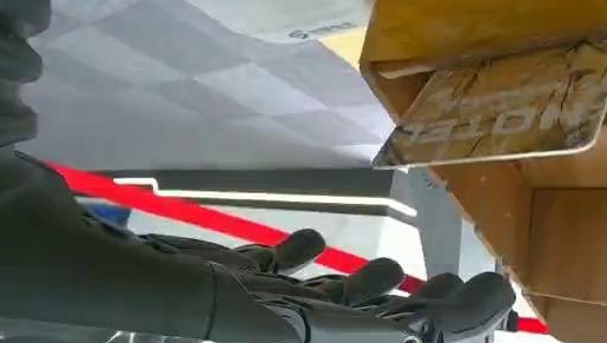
Q: How far is the card at pixel (505, 104) from me, looking through this camera?
A: 110 mm
Q: Does pixel (224, 76) appear deeper in the image than pixel (282, 195)? Answer yes or no.
A: No
Q: What is the distance between the card at pixel (505, 104) and pixel (464, 112), measured point to point?
A: 10 mm
Q: Estimate how far from the lens pixel (314, 192) is.
A: 3620 mm
Q: Need the farther of pixel (476, 198) and pixel (574, 100) from the camera.
A: Pixel (476, 198)
Q: Say how far pixel (476, 198) is from pixel (574, 100).
A: 109 mm
Q: Measure pixel (314, 192) to pixel (282, 195), straight line.
A: 300 mm
Q: What distance separates pixel (464, 112) from the camera?
A: 118 mm
